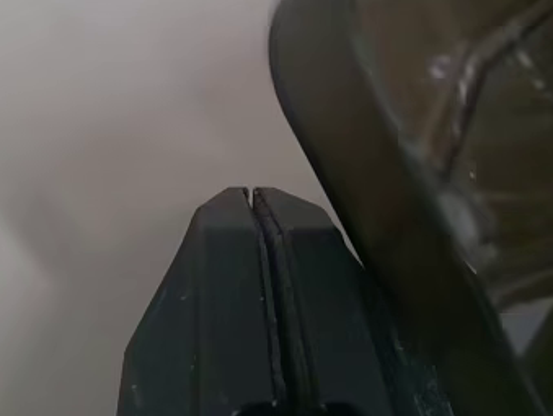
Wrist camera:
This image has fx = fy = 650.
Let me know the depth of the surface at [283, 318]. 6.7 cm
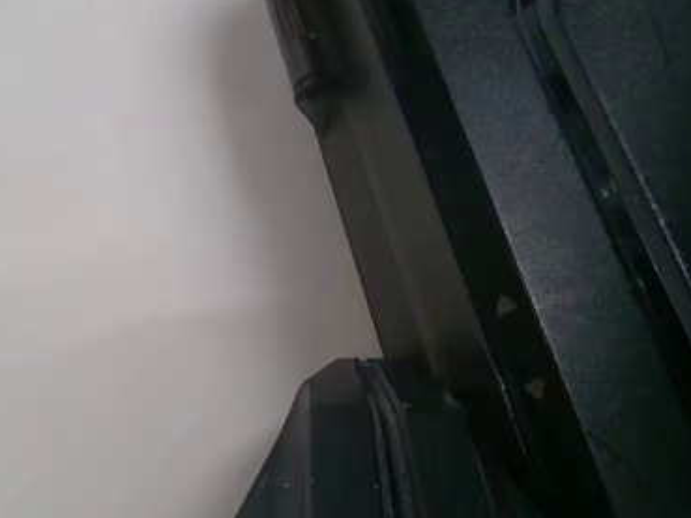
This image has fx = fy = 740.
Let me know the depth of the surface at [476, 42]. 9.2 cm
